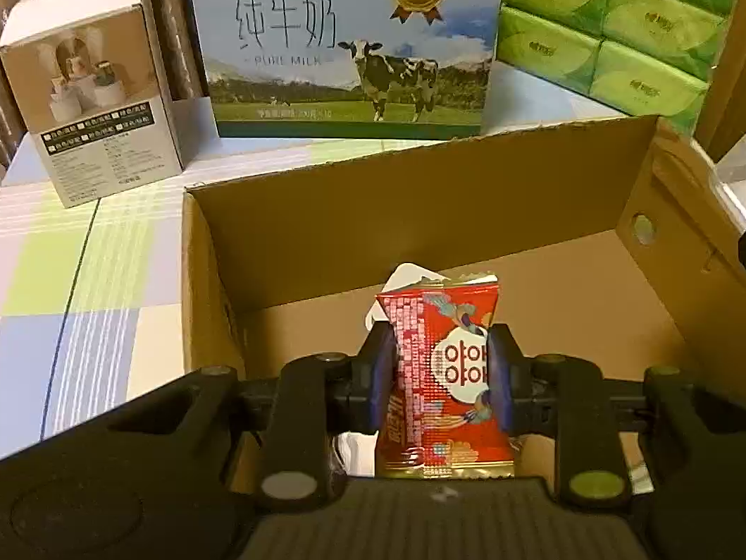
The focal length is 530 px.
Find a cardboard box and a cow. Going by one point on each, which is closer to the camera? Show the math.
Cardboard box: pixel (79, 50), depth ≈ 33.2 cm
Cow: pixel (377, 72), depth ≈ 46.7 cm
Depths: 33.2 < 46.7
Closer to the camera: cardboard box
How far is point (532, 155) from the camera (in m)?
0.351
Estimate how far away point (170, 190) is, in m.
0.451
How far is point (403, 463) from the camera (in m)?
0.138
